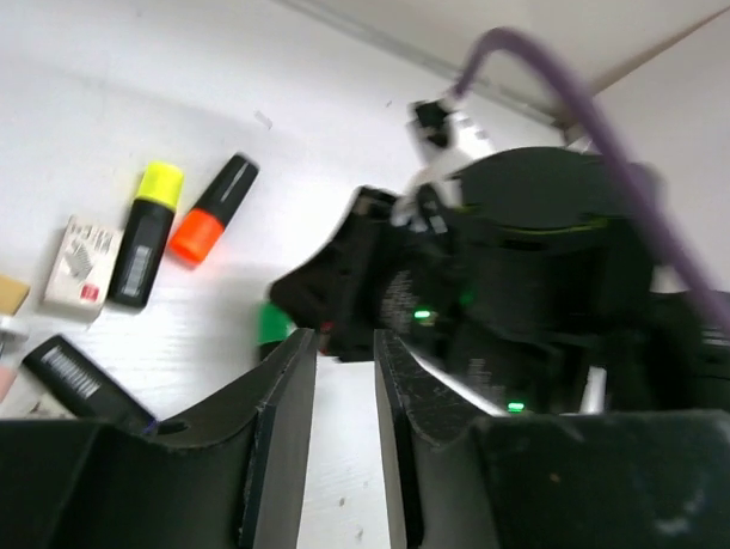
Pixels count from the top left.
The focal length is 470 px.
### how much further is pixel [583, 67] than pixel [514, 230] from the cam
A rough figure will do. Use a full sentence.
Measured from the camera, pixel [583, 67] sits behind pixel [514, 230] by 612 mm.

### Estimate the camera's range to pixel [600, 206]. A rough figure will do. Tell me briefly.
The camera is separated from pixel [600, 206] by 147 mm.

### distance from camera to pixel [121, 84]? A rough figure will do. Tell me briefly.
The camera is separated from pixel [121, 84] by 350 mm.

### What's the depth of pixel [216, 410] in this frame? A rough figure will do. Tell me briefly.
Pixel [216, 410] is at a depth of 81 mm.

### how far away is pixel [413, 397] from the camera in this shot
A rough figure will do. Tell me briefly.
The picture puts pixel [413, 397] at a depth of 88 mm.

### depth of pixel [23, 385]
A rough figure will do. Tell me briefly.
The distance from the camera to pixel [23, 385] is 244 mm.

